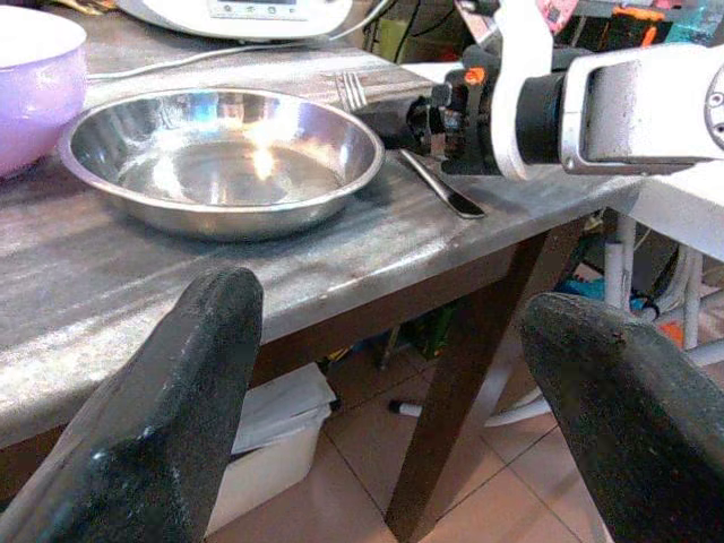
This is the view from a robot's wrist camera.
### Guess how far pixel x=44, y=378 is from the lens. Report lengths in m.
0.149 m

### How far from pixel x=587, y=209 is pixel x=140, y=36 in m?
0.487 m

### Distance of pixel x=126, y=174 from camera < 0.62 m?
yes

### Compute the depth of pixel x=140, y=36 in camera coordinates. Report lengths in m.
0.498 m

